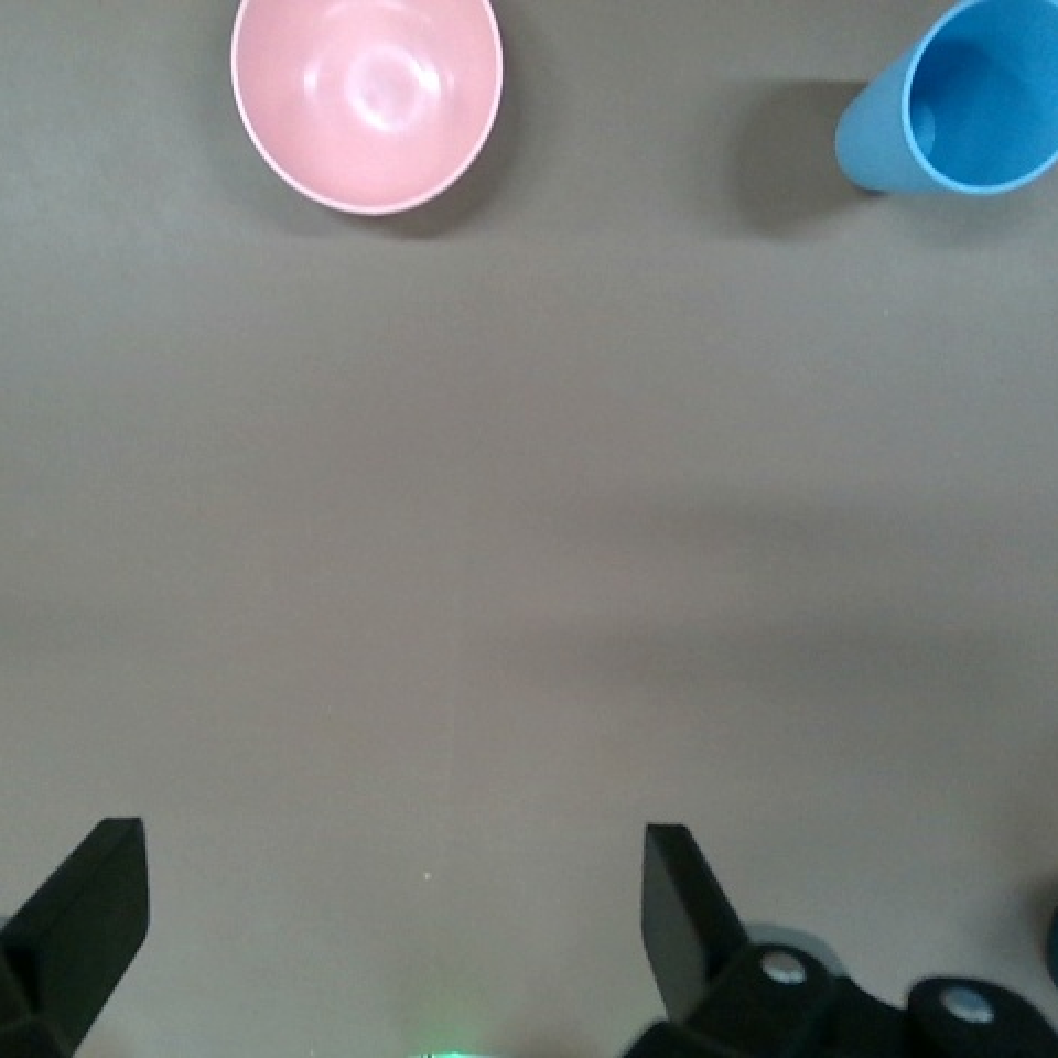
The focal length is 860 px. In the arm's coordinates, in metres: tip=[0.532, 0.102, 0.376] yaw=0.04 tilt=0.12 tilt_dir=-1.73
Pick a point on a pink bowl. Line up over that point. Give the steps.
Pink bowl: at (369, 98)
Going straight down, the gripper lands at: (450, 486)
Error right in the picture ≈ -0.040 m
Error up in the picture ≈ 0.219 m
Picture right, in the arm's axes = (cos(yaw), sin(yaw)) = (cos(0.04), sin(0.04)) = (0.999, 0.040)
Picture up, in the arm's axes = (-sin(yaw), cos(yaw)) = (-0.040, 0.999)
Move = error right * picture right + error up * picture up = -0.040 * (0.999, 0.040) + 0.219 * (-0.040, 0.999) = (-0.049, 0.217) m
Target = tip + move = (0.532, 0.102) + (-0.049, 0.217) = (0.483, 0.319) m
Distance to move = sqrt((-0.049)^2 + 0.217^2) = 0.222 m
Lined up before moving (within 0.02 m)? 0.222 >= 0.02, so no
